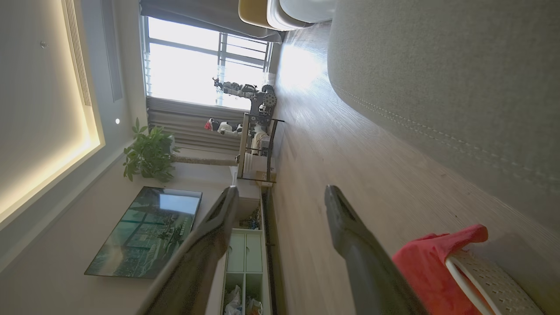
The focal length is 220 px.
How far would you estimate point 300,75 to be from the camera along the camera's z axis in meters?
1.981

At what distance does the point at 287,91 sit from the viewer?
2.562m

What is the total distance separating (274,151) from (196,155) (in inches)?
53.16

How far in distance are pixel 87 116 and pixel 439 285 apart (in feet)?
13.665

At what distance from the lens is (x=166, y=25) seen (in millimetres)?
3600

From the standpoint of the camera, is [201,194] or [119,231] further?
[201,194]

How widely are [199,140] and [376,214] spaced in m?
3.713

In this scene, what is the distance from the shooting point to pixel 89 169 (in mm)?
3108

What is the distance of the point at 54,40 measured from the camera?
250.1 cm

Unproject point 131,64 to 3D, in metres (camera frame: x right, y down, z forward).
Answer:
(-2.481, -1.563, 3.611)

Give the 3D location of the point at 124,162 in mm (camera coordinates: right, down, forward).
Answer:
(-2548, 90, 3550)

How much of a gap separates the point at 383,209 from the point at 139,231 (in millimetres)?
2491

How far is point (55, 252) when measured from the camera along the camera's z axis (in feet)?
7.081

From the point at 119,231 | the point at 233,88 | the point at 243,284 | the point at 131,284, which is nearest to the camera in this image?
the point at 243,284

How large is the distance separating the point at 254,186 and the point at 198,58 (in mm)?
2650

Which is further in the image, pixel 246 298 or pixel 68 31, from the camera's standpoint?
pixel 68 31

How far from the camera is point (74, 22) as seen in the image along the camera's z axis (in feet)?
8.557

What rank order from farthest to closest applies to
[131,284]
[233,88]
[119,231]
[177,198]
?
[233,88]
[177,198]
[119,231]
[131,284]

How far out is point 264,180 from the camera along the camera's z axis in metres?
2.551

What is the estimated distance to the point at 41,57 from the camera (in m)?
2.369

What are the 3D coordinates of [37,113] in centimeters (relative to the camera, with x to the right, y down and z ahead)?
(-279.3, -51.1, 240.3)

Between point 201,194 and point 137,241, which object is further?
point 201,194

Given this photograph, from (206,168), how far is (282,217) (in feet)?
6.033
